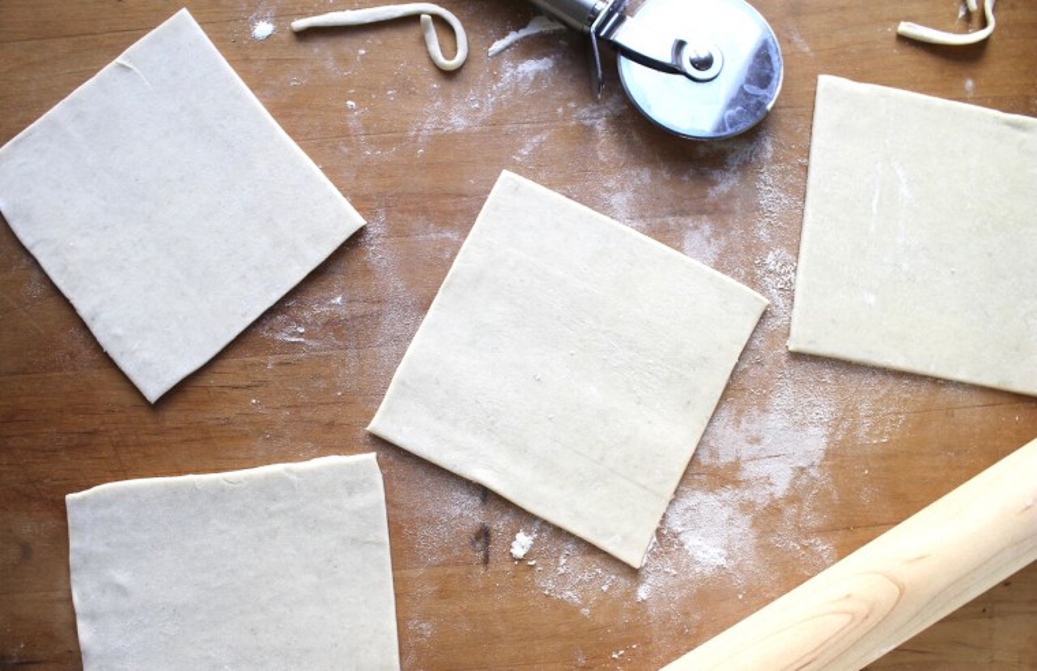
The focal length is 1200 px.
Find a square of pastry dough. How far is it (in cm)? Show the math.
Pixel: (568, 366)
Endpoints: (423, 325), (712, 407)
Apparent span = √((712 - 423)² + (407 - 325)²) = 300 px
Real span ≈ 13.0 cm
Depth = focal length · real span / apparent span = 1200 · 13.0 / 300 = 52.0 cm
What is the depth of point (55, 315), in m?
0.525
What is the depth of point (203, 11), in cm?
54.1
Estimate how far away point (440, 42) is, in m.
0.542
